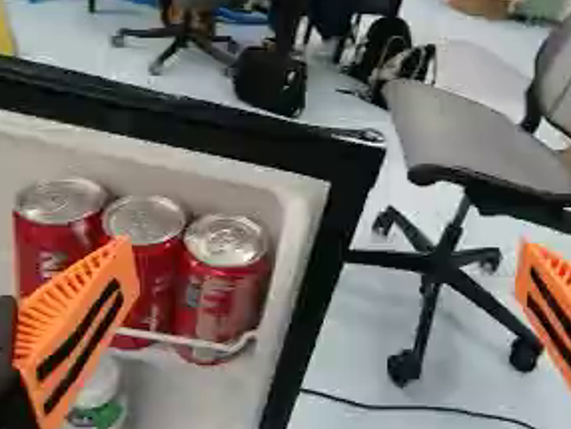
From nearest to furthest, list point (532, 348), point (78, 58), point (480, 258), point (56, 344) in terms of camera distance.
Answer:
point (56, 344) < point (532, 348) < point (480, 258) < point (78, 58)

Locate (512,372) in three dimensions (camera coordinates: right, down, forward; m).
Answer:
(0.587, 0.401, 1.270)

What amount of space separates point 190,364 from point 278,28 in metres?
2.262

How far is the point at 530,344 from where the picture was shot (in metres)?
1.245

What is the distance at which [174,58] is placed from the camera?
2577mm

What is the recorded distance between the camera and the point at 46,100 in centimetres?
33.6

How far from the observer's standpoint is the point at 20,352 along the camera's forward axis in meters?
0.131

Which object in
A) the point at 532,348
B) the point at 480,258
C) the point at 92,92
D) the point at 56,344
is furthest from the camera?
the point at 480,258

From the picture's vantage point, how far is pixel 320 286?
413 millimetres

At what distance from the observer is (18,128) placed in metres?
0.342

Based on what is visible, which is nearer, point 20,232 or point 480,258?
point 20,232

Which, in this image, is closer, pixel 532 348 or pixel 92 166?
pixel 92 166

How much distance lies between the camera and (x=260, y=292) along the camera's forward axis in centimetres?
35.7

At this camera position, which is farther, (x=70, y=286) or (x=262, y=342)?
(x=262, y=342)

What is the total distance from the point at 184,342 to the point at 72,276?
0.221m

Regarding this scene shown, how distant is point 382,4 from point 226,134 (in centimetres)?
267.9

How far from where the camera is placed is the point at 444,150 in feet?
3.218

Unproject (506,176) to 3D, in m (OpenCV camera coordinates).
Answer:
(0.451, -0.077, 0.944)

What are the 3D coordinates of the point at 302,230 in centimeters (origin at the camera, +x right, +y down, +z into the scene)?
(1.2, 1.0, 33.8)

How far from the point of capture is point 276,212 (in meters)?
0.362

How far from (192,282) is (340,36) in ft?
9.267

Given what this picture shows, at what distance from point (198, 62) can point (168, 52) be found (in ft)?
0.653

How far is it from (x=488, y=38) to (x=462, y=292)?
424.4 centimetres
